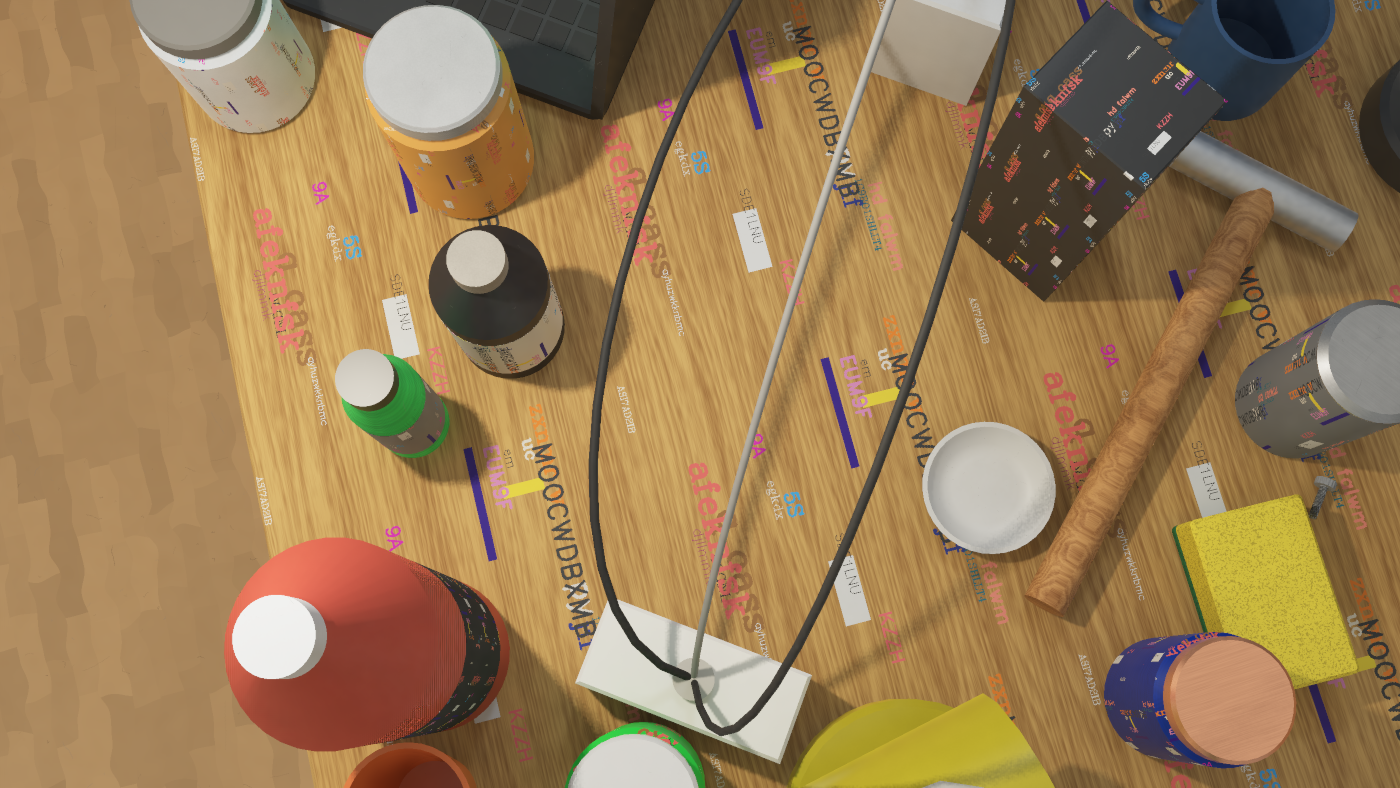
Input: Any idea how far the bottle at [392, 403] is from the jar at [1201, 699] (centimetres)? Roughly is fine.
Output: 44 cm.
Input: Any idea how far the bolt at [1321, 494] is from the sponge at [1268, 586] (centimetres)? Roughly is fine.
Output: 8 cm.
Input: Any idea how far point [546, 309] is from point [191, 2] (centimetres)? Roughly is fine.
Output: 26 cm.
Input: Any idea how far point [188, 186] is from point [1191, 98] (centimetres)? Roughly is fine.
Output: 121 cm.
